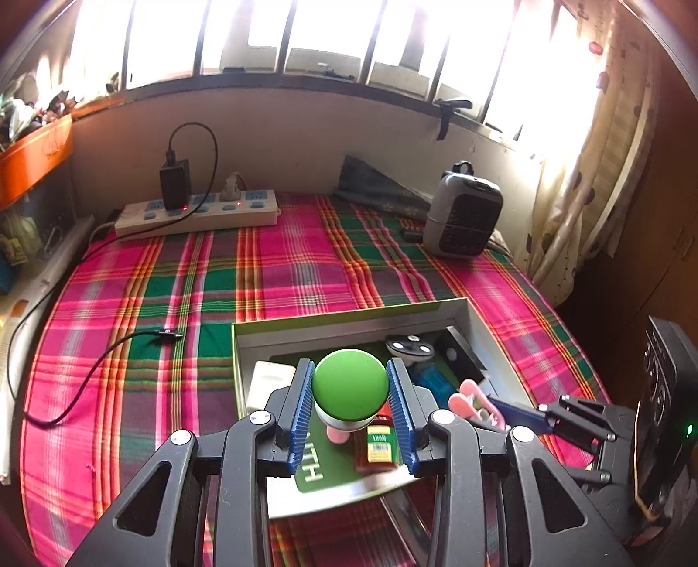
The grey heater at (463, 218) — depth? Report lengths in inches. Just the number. 13.8
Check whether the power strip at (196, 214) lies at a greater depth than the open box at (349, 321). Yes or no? yes
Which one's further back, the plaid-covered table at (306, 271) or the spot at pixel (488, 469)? plaid-covered table at (306, 271)
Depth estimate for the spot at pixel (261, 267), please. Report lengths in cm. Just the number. 30.0
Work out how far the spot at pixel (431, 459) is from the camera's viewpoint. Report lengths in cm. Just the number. 6.5
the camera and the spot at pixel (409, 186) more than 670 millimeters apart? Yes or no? no
